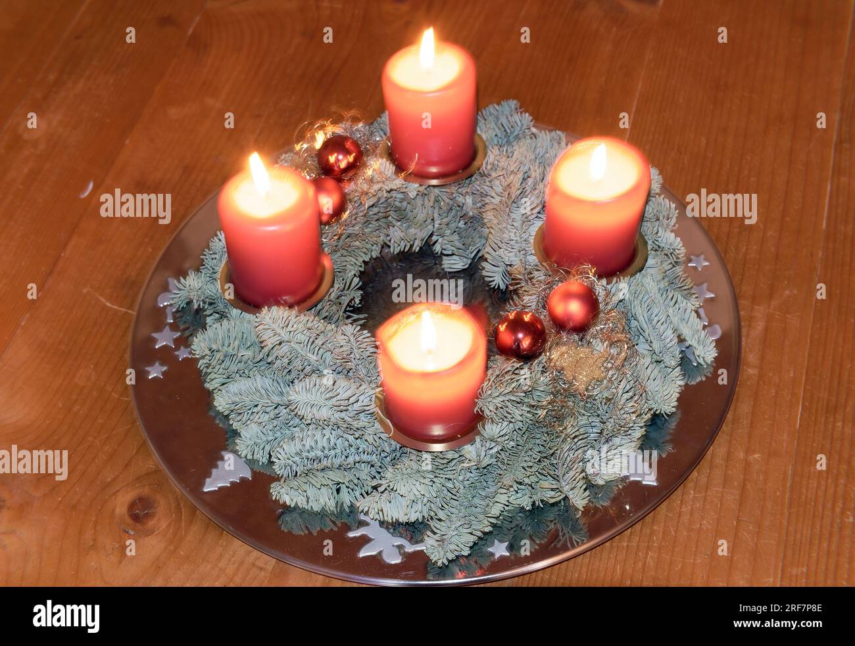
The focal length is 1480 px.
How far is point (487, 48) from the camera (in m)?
1.058
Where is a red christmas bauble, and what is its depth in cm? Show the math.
Location: (573, 306)
Endpoints: (552, 293), (595, 318)
Size in the image = √((595 − 552)² + (318 − 293)²) = 50 px
True size ≈ 2.8 cm
Depth = focal length × true size ÷ size in the image = 1480 × 2.8 ÷ 50 = 82.9 cm
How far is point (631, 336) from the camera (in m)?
0.831
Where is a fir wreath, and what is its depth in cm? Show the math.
Location: (519, 404)
Endpoints: (216, 400), (698, 306)
Size in the image = √((698 − 216)² + (400 − 306)²) = 491 px
True size ≈ 27.2 cm
Depth = focal length × true size ÷ size in the image = 1480 × 27.2 ÷ 491 = 82.0 cm
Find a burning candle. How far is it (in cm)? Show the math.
Location: (272, 235)
Endpoints: (256, 153), (281, 303)
Size in the image = √((281 − 256)² + (303 − 153)²) = 152 px
True size ≈ 8.5 cm
Depth = focal length × true size ÷ size in the image = 1480 × 8.5 ÷ 152 = 82.8 cm
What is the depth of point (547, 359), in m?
0.802
